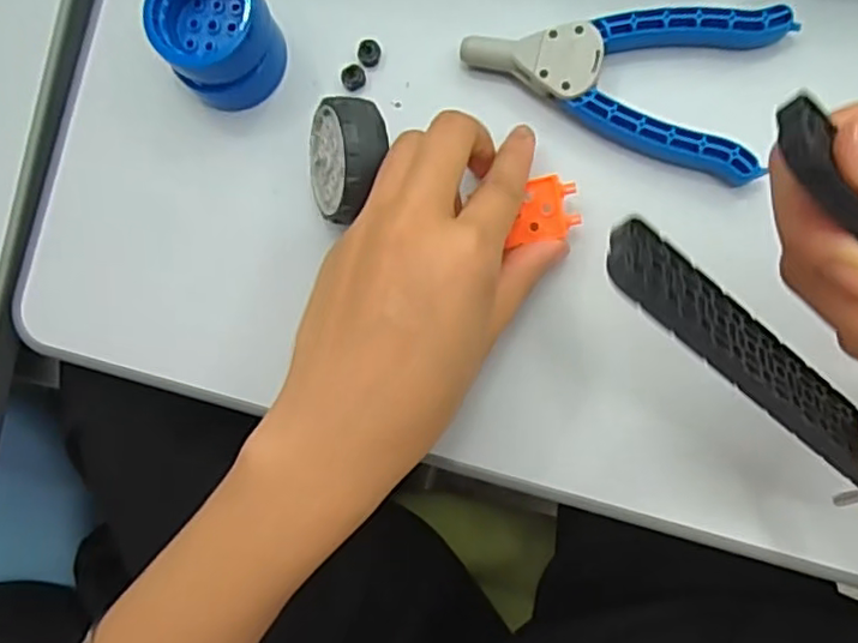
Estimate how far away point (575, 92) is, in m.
0.288
